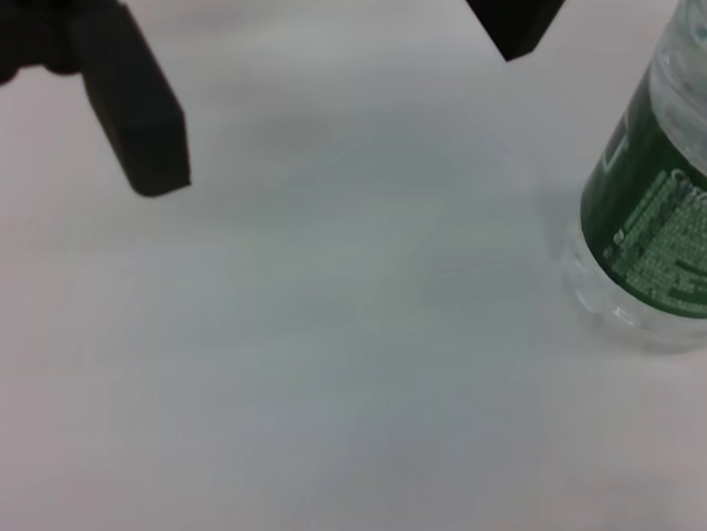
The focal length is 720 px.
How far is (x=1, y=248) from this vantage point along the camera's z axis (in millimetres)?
232

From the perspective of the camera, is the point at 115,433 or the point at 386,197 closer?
the point at 115,433

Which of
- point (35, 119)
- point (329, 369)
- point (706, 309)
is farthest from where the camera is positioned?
point (35, 119)

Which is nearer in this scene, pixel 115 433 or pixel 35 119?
pixel 115 433

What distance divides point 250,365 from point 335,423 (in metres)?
0.03

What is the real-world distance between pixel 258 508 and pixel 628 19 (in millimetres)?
227

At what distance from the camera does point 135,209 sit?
239 mm

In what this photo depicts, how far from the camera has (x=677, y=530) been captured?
0.635ft

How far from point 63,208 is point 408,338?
0.12 metres

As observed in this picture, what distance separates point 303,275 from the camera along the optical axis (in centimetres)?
22.8

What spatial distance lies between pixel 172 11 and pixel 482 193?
0.14 metres

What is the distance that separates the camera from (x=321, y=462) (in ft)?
0.66

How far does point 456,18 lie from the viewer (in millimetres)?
282

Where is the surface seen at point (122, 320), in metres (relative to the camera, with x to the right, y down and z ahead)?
(-0.070, 0.017, 0.221)

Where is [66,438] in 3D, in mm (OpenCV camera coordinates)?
(-80, 48, 204)

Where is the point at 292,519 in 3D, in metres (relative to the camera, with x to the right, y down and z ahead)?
(-0.016, 0.068, 0.194)

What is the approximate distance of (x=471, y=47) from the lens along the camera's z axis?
27.5 centimetres

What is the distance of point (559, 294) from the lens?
0.23 metres

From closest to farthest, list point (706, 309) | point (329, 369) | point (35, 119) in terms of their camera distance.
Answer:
point (706, 309) < point (329, 369) < point (35, 119)

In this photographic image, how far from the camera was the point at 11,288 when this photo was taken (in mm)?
225

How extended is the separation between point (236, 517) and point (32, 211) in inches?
4.71

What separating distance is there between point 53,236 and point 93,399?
2.26 inches
